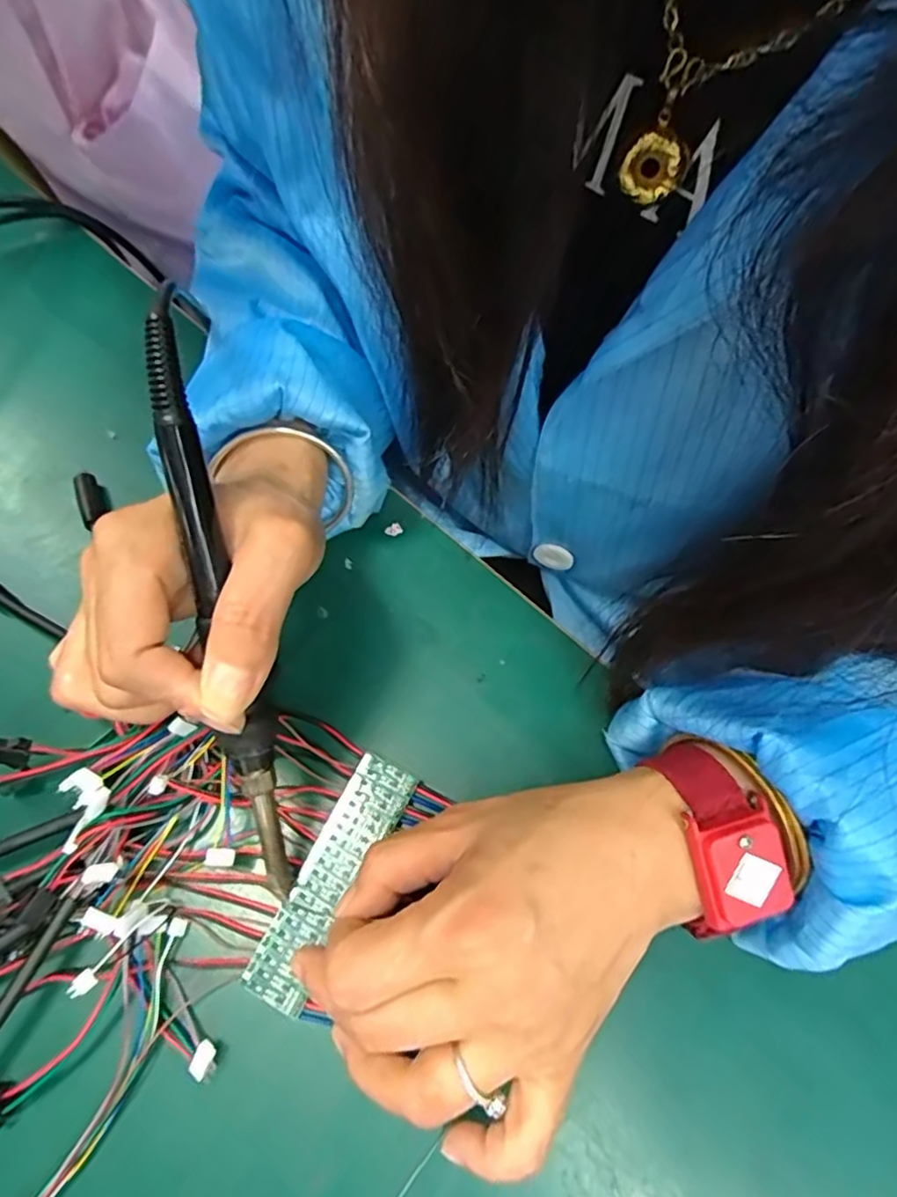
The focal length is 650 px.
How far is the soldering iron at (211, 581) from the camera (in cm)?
22.2
